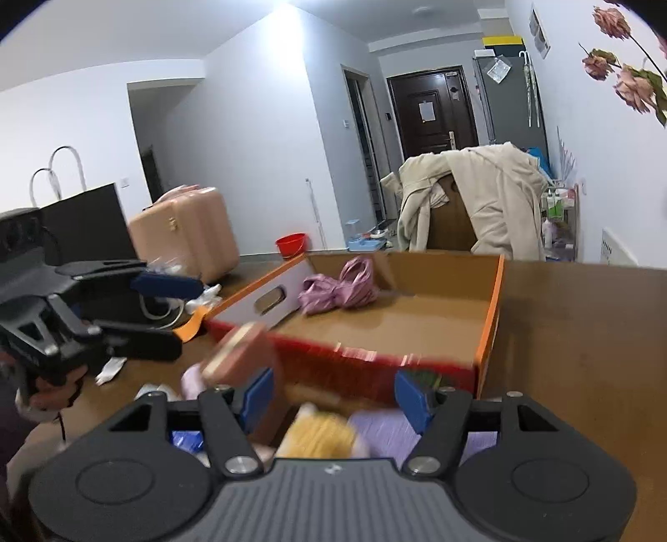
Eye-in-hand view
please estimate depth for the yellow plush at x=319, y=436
18.3 cm
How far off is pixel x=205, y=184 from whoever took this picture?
346.6 cm
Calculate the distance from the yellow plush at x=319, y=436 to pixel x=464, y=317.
26.9 cm
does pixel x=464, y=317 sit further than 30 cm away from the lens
yes
